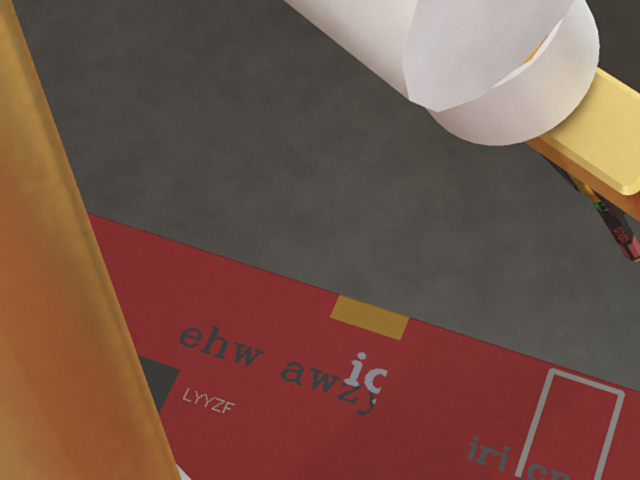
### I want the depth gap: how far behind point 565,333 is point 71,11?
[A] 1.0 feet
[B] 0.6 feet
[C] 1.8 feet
[A]

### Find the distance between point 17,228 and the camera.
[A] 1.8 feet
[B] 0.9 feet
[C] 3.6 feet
[B]

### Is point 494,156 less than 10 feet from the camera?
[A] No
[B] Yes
[B]

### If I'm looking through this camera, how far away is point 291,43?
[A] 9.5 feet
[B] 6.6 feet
[B]

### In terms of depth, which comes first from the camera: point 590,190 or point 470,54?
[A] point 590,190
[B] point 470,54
[B]

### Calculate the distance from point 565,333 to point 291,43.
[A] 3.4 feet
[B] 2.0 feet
[B]

